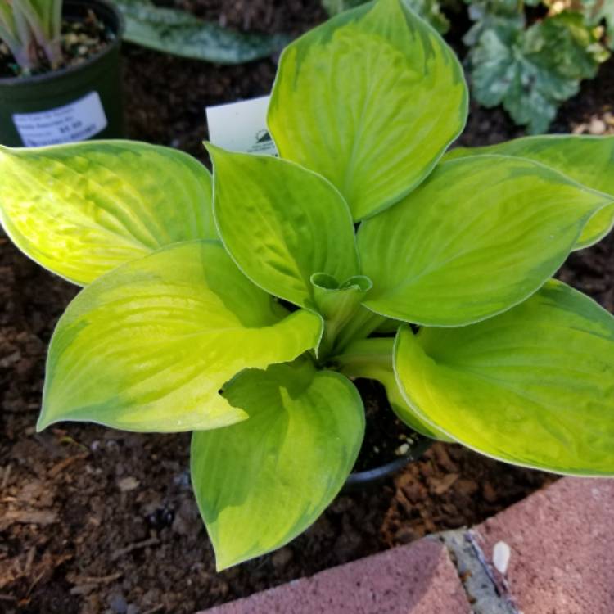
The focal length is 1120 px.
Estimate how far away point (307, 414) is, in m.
0.545
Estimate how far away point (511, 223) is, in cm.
53.5
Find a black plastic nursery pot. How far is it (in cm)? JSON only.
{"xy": [388, 467], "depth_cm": 60.6}
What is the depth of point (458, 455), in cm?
70.0
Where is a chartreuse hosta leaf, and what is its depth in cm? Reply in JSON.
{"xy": [166, 341], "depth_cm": 50.6}
